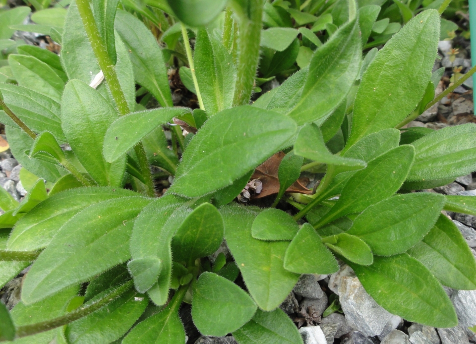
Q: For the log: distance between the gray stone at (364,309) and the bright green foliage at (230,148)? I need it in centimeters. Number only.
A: 9.9
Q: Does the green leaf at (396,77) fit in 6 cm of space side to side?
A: yes
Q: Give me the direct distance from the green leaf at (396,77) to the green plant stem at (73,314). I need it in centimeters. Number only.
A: 17.3
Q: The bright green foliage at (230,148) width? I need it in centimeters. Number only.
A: 2.5
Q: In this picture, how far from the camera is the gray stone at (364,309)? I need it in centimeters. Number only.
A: 21.3
